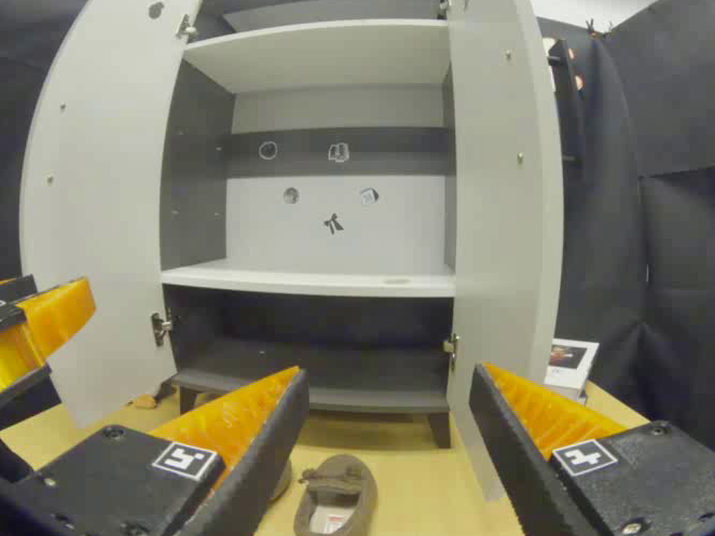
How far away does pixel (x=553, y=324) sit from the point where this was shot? 18.3 centimetres.
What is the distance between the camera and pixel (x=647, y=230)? 83.7 centimetres.
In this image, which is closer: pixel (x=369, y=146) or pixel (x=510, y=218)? Pixel (x=510, y=218).
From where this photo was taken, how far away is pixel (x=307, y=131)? 70.5 centimetres.
